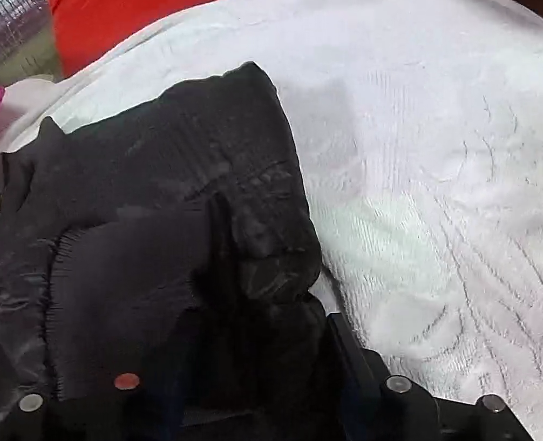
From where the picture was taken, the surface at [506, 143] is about 180 millimetres away.
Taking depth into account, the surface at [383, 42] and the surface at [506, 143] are 158 millimetres apart.
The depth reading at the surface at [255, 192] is 156 millimetres.
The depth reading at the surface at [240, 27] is 361 millimetres.
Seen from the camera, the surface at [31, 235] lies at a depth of 202 millimetres.
